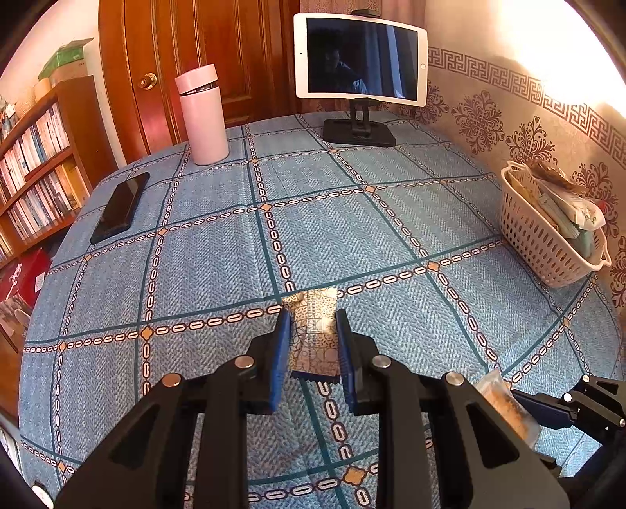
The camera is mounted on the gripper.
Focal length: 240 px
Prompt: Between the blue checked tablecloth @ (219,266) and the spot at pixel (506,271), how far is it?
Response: around 11.2 inches

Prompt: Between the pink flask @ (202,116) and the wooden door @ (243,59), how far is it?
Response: around 25.9 inches

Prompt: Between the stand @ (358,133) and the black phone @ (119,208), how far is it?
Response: around 16.5 inches

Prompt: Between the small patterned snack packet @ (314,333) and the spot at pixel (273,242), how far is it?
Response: around 4.9 inches

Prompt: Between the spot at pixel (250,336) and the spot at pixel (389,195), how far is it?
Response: around 8.7 inches

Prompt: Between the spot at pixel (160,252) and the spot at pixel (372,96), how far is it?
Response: around 15.7 inches

